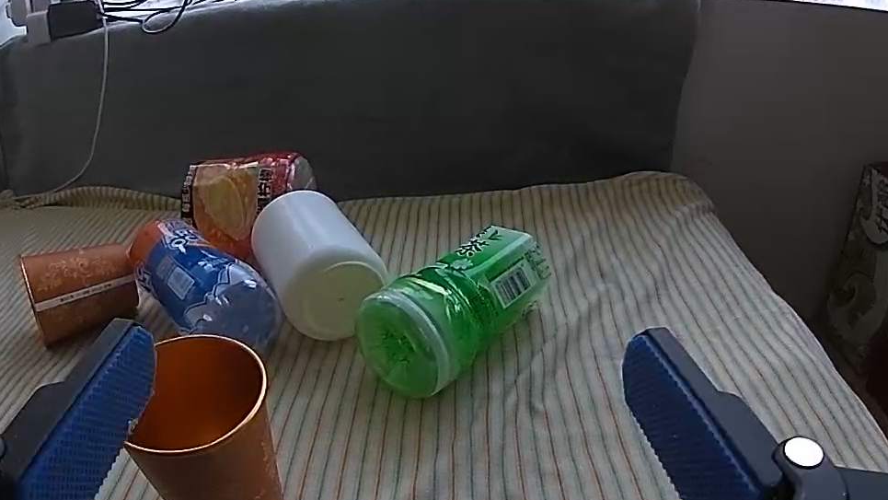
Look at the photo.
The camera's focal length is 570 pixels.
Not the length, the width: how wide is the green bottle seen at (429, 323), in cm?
5.6cm
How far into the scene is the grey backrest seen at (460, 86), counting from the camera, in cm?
55.3cm
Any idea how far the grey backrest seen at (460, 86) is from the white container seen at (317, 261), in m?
0.278m
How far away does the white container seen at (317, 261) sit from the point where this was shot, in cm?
34.1cm
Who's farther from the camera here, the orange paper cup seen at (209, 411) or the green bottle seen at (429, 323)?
the green bottle
